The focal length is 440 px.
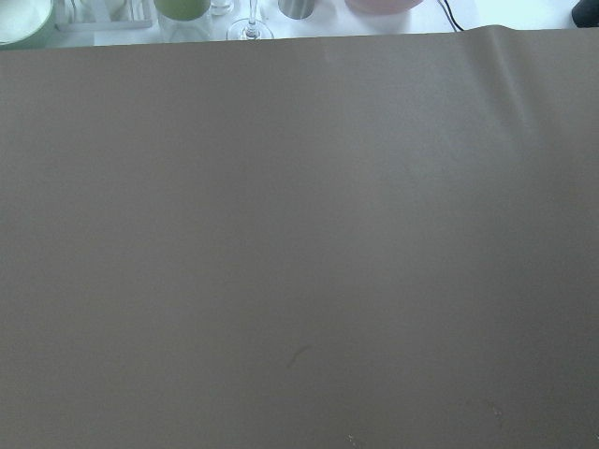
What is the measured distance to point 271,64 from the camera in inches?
20.83

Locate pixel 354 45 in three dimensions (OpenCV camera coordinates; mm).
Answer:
(69, -233, 557)

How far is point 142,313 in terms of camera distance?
0.421 m

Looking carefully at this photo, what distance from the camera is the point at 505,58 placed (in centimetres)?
58.6

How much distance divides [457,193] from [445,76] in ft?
0.535

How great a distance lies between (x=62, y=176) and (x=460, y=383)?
462 millimetres

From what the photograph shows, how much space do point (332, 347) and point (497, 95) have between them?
38.9cm

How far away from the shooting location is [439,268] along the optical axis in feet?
1.577

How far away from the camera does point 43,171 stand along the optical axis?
1.472ft

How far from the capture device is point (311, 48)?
0.545m

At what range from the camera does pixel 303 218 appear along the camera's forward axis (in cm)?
47.6

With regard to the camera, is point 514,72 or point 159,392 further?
point 514,72

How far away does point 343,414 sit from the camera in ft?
1.380

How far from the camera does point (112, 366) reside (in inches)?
15.89

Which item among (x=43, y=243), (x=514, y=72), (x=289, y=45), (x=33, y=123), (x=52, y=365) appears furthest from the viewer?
(x=514, y=72)

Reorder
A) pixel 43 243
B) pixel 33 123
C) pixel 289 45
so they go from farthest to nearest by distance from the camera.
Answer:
pixel 289 45 → pixel 33 123 → pixel 43 243

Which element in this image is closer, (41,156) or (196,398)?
(196,398)

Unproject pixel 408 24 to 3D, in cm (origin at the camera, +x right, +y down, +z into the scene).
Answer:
(17.5, -32.7, 70.3)

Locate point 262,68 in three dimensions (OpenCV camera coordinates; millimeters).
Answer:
(-45, -191, 525)

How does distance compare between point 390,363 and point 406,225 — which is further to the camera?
point 406,225

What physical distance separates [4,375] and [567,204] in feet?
2.068

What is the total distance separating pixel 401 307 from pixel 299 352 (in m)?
0.118

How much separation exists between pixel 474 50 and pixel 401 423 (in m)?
0.475
